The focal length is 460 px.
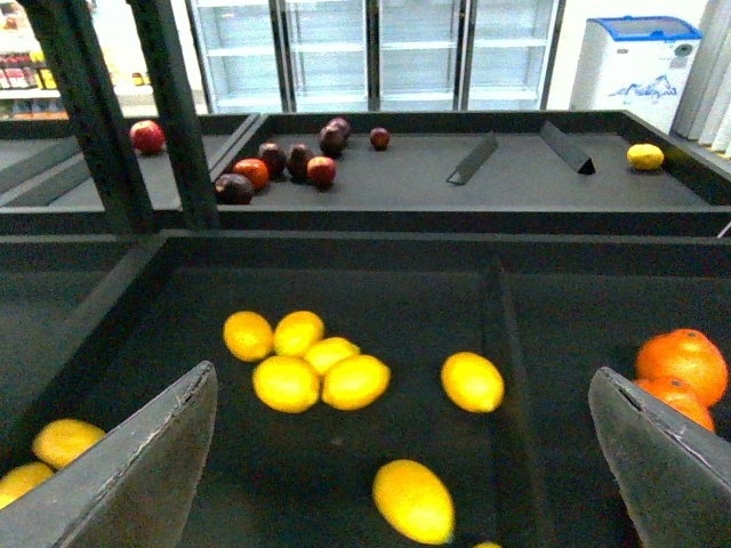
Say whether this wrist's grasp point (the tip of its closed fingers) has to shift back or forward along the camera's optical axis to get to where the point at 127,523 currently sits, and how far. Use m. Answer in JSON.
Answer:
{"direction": "back", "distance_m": 0.031}

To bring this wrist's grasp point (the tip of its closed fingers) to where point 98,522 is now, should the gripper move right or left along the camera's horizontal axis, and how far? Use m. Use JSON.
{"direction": "left", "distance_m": 0.045}

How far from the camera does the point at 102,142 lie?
77.2cm

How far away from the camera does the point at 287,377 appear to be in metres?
0.544

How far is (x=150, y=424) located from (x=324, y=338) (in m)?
0.617

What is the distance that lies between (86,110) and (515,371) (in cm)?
76.8

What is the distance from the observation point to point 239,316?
2.144ft

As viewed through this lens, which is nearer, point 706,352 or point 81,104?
point 706,352

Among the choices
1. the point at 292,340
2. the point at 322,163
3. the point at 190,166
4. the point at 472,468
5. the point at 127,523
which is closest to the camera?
the point at 127,523

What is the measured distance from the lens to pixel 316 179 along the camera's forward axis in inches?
45.53

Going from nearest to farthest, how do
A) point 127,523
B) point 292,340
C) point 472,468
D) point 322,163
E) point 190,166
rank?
point 127,523, point 472,468, point 292,340, point 190,166, point 322,163

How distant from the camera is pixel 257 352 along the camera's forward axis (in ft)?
2.055

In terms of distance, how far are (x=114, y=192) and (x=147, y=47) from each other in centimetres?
26.5

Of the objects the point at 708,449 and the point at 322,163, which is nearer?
the point at 708,449

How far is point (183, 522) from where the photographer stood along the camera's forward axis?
3.38 inches

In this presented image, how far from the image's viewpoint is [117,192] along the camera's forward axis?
826 mm

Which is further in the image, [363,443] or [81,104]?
[81,104]

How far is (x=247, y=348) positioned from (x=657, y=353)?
0.515 metres

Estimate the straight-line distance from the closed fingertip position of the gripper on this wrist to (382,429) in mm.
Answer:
474

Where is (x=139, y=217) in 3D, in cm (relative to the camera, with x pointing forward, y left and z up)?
(87.3, 43.6, 12.0)

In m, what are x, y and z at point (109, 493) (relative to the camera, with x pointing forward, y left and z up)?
(0.064, 0.037, -0.031)

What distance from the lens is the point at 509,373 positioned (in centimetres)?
52.7

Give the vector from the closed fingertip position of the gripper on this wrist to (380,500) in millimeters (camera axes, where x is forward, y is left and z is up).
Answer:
(337, -7, -191)

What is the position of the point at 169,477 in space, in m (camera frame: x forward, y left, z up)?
(0.079, 0.034, -0.035)

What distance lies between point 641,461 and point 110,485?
90 mm

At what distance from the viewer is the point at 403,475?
1.450ft
